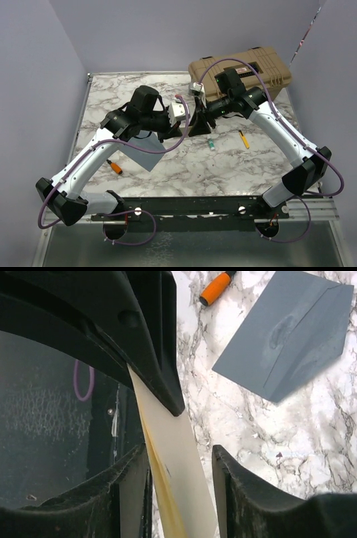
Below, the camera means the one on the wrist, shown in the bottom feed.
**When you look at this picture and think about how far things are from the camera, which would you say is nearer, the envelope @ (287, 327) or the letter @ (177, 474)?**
the letter

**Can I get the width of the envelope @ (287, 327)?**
16.5 centimeters

